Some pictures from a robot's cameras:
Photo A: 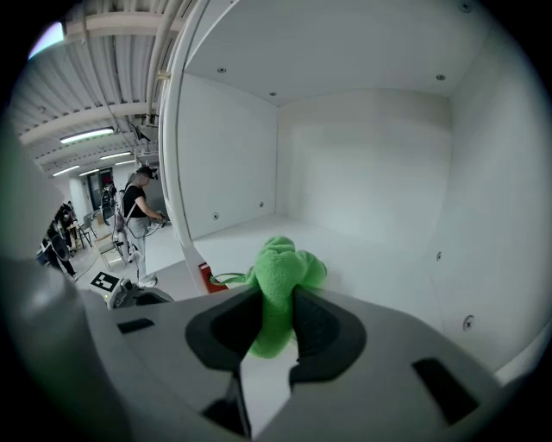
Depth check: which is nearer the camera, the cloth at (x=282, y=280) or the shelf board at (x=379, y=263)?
cloth
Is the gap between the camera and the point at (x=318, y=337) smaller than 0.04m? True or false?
false
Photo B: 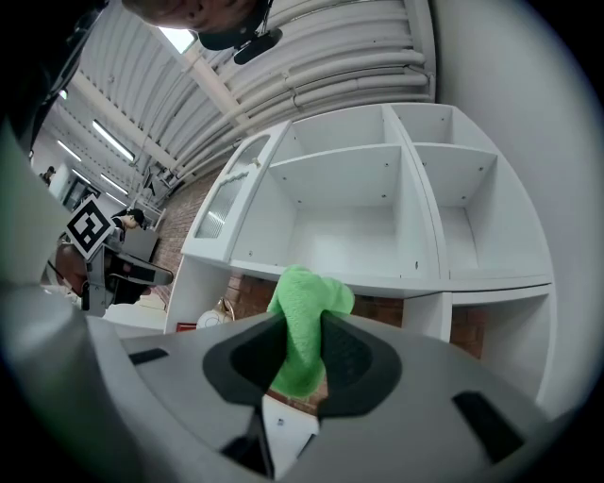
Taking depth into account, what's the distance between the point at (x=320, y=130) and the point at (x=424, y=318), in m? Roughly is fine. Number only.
0.74
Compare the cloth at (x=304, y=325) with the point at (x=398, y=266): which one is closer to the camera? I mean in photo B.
cloth at (x=304, y=325)
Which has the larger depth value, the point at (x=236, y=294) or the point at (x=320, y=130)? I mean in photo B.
point at (x=236, y=294)
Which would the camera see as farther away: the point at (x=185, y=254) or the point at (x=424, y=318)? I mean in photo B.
point at (x=185, y=254)
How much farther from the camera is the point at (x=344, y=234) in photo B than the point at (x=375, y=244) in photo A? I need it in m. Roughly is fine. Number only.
0.27
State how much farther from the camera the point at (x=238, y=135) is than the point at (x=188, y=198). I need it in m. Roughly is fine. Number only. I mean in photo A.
0.04
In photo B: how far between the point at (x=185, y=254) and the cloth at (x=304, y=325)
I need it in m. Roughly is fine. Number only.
0.54
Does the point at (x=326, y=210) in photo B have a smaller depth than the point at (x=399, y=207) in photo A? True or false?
false
